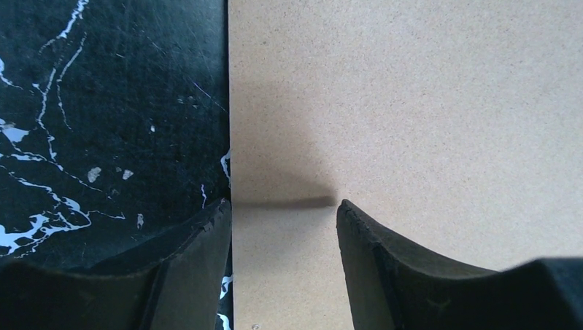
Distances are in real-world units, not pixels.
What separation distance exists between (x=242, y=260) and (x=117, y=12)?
122mm

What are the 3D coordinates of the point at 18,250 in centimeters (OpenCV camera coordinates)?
(-11.1, 3.5, 12.6)

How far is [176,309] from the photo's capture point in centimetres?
7.6

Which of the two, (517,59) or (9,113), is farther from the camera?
(517,59)

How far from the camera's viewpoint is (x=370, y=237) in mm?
95

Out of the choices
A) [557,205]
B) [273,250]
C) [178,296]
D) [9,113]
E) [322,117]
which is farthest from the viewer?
[557,205]

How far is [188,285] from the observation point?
8.4cm

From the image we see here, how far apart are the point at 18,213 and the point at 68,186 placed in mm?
21

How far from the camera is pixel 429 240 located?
0.192 metres

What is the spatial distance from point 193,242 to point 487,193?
17.4 centimetres

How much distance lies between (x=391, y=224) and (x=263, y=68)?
11.2 cm

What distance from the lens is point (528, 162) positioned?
0.611ft

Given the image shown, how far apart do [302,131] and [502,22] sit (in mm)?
105

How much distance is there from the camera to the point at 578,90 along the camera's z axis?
0.571ft

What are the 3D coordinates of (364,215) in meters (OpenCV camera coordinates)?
(0.027, 0.019, 0.118)

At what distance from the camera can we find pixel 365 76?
13.8 cm

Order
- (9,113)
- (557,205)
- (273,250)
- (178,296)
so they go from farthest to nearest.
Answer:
1. (557,205)
2. (273,250)
3. (9,113)
4. (178,296)

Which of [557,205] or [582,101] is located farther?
[557,205]

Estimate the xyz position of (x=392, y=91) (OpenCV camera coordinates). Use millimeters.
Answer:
(46, -34, 144)

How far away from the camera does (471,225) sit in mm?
196

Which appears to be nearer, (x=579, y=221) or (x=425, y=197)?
(x=425, y=197)

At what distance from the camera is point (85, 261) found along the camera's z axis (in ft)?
0.453

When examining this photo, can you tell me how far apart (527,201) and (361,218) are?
0.503 ft
